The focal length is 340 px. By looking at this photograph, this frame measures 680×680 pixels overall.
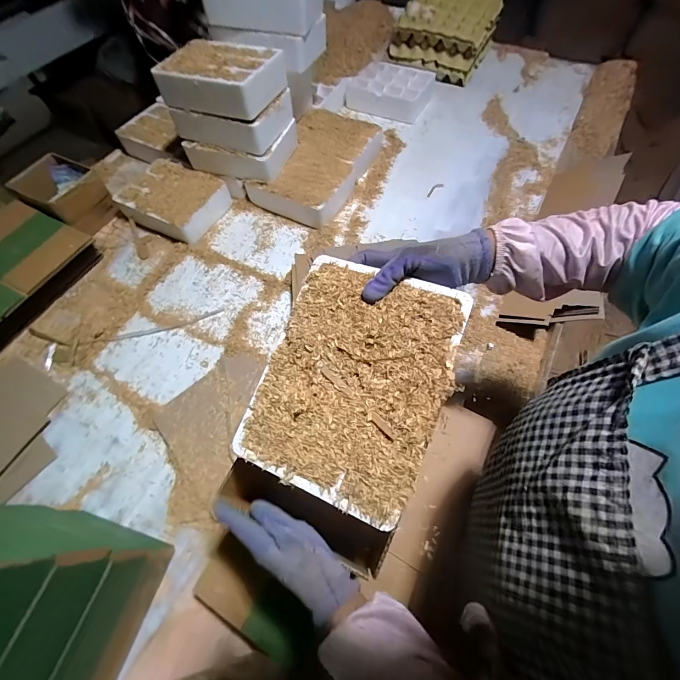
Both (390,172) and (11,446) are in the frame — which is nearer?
(11,446)

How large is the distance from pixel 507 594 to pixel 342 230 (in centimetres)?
78.6

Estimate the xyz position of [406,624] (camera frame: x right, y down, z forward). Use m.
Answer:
(0.061, 0.259, 0.313)

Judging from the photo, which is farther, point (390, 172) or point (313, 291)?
point (390, 172)

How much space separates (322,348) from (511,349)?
540 millimetres

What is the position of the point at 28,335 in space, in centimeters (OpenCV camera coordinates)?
(-69.5, -1.0, 76.5)

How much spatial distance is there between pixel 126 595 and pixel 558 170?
52.93 inches

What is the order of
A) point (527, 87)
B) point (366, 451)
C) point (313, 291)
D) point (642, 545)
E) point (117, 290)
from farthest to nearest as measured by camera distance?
point (527, 87), point (117, 290), point (313, 291), point (366, 451), point (642, 545)

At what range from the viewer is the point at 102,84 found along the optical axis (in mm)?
1660

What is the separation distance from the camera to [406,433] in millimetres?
316

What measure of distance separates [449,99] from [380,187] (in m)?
0.498

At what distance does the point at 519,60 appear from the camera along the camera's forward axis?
4.000 ft

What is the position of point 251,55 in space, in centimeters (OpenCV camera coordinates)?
(-19.2, -61.7, 74.3)

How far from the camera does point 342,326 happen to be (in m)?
0.367

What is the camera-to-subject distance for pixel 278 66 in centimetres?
80.0

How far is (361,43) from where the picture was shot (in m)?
1.077

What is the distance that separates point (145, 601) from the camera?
51.3cm

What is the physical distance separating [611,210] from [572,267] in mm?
67

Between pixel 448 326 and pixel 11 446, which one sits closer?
pixel 448 326

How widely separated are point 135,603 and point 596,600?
0.578 meters

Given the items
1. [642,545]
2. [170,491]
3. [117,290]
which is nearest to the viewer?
[642,545]

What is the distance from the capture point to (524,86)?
116.0 cm

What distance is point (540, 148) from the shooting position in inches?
39.42
